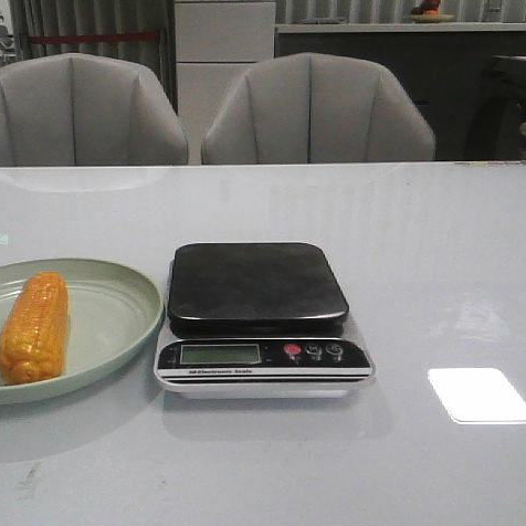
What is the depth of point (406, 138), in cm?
111.2
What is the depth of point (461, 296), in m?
0.507
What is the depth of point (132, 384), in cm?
38.9
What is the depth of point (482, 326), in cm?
45.7
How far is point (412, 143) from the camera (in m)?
1.104
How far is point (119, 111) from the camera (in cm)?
118.9
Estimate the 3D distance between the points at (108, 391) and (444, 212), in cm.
54.0
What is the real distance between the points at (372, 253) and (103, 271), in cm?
29.4
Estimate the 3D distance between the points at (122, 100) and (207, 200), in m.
0.519
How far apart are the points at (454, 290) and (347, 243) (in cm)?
13.9
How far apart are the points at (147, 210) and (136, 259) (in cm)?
16.6
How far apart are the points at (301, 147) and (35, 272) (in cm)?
84.4
